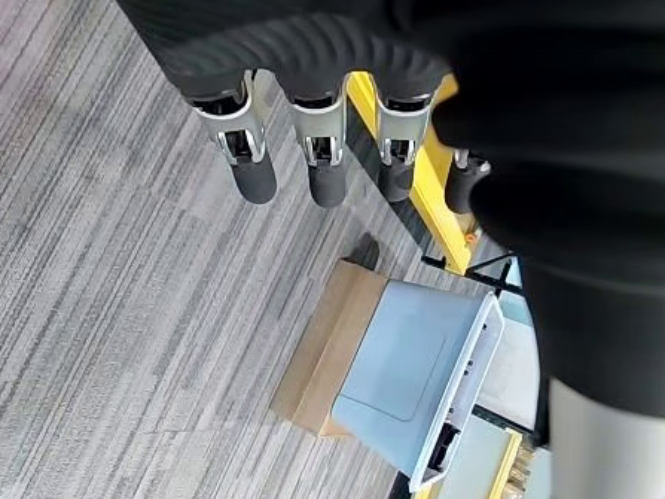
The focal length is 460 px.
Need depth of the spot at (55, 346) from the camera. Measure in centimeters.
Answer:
61.6 cm.
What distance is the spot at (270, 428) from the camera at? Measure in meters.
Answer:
1.009 m.
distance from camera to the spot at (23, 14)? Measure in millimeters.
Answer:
503 mm.
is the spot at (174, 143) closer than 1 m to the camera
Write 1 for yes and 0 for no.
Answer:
1
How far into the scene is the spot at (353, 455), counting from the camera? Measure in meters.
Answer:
1.377 m.
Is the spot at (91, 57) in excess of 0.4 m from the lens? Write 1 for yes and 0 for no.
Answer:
1
